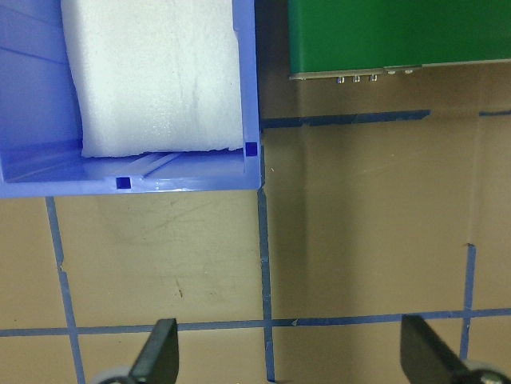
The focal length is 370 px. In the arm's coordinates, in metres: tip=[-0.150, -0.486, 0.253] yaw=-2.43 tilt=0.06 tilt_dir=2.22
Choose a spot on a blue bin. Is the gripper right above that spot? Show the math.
Blue bin: pixel (43, 163)
Going straight down, the gripper lands at: (271, 204)
Error right in the image ≈ -0.198 m
Error up in the image ≈ 0.058 m
Image right, in the arm's axes = (cos(yaw), sin(yaw)) = (cos(-2.43), sin(-2.43)) = (-0.757, -0.653)
Image up, in the arm's axes = (-sin(yaw), cos(yaw)) = (0.653, -0.757)
Move = error right × image right + error up × image up = -0.198 × (-0.757, -0.653) + 0.058 × (0.653, -0.757) = (0.188, 0.085) m
Target = tip + move = (-0.150, -0.486) + (0.188, 0.085) = (0.038, -0.401) m
Length of the move = √(0.188² + 0.085²) = 0.206 m
Lined up (within 0.02 m)? 0.206 ≥ 0.02, so no
